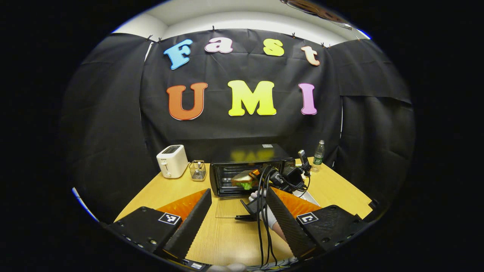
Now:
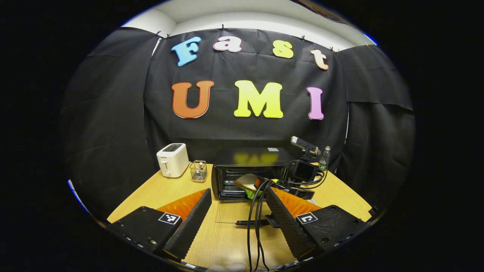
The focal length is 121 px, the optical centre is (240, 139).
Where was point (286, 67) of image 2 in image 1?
[278, 64]
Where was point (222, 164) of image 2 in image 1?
[219, 162]
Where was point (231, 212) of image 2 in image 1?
[231, 207]
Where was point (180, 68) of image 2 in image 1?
[174, 72]
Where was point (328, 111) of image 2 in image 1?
[321, 106]
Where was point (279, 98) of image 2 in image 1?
[271, 96]
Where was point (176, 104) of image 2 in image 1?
[172, 107]
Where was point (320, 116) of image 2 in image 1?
[313, 111]
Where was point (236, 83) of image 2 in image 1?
[229, 83]
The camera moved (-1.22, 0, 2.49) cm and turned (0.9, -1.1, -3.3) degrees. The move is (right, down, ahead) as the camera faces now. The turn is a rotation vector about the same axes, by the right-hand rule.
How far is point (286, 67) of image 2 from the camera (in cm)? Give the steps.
Same point in image 1: (278, 64)
Lens distortion: too large to triangulate
Depth ≈ 71.3 cm
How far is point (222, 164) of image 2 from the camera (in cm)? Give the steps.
Same point in image 1: (219, 162)
Lens distortion: small
Without the rotation = (219, 162) rotated by (-0.9, 1.1, 3.3) degrees = (220, 163)
Parallax in x = 220 - 222 = -2 px, too small to triangulate
Depth ≈ 37.4 cm
